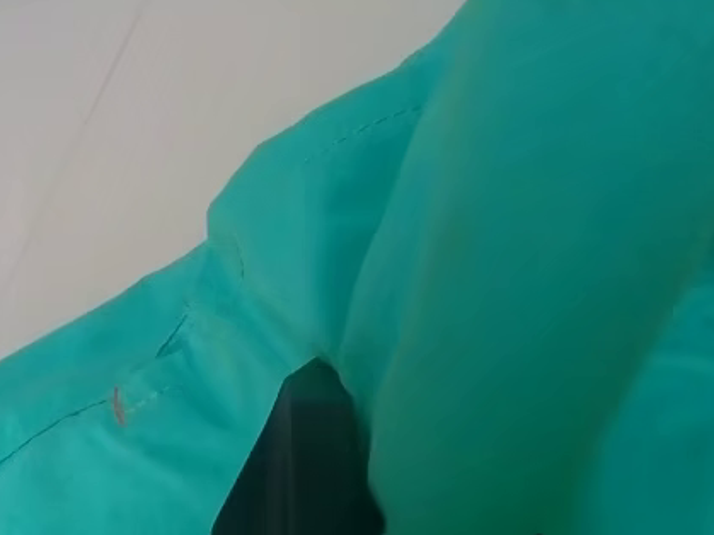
From this vantage point, how far off is point (246, 384) (inches)? Roughly is fine. Tell me briefly. Relative to the camera, point (246, 384) sits at a depth of 4 inches.
How far does the camera sit from point (132, 513) (inches)? Roughly is fine. Tell me briefly. Along the camera's viewing axis, point (132, 513) is 4 inches out.
Check which of point (186, 409) and point (115, 75) is farther from the camera. Tell me briefly. Between point (186, 409) and point (115, 75), the greater distance from the camera belongs to point (115, 75).
Estimate how far from the lens point (33, 258) is. I need it in inches. Roughly is fine. Tell me briefly. From the viewpoint of this photo, point (33, 258) is 9 inches away.
Point (285, 431) is it farther from camera than point (16, 471)? Reply YES or NO. NO.
